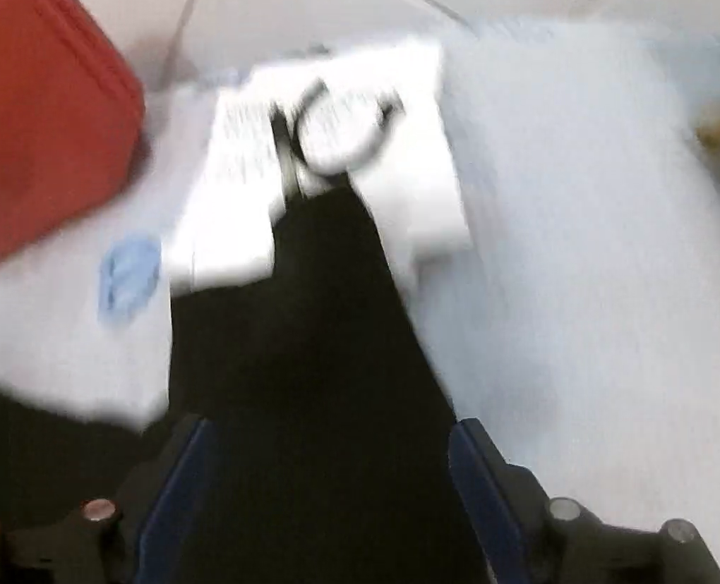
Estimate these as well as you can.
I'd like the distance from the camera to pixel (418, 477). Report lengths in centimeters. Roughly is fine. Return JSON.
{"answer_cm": 18}

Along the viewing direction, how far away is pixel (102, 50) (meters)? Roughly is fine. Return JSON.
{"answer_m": 0.27}

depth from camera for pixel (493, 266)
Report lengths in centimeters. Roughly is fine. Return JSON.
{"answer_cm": 23}

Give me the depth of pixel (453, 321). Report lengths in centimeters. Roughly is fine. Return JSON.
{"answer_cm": 22}

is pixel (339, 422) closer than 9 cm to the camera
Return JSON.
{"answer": false}

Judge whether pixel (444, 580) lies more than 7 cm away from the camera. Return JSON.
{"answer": true}

